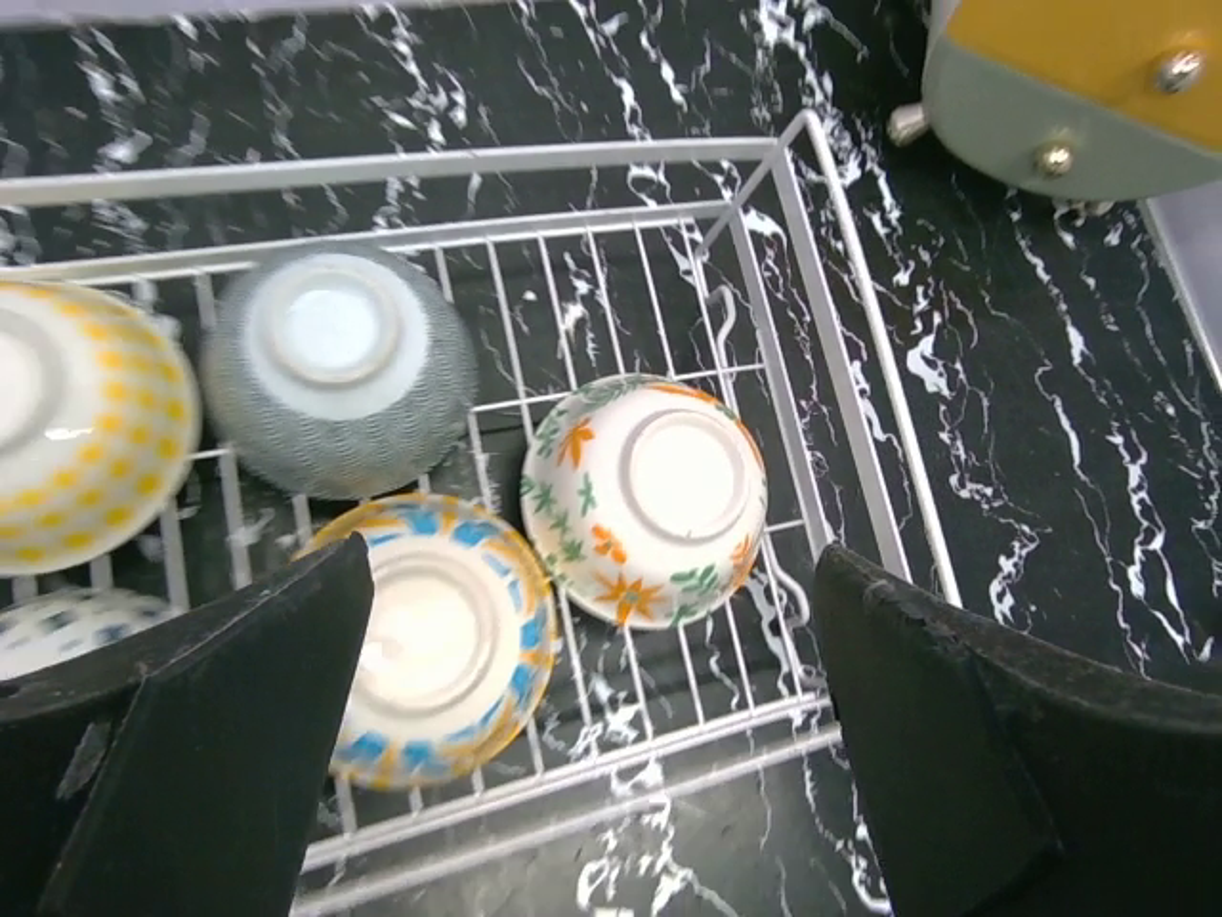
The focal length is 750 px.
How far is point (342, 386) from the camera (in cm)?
28.5
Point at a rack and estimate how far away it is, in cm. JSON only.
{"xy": [745, 725], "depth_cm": 38.3}
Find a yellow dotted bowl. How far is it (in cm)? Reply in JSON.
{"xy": [100, 402], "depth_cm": 26.8}
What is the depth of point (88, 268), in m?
0.313
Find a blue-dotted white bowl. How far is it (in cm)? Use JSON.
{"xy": [337, 367], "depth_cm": 28.1}
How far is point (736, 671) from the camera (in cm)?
39.7
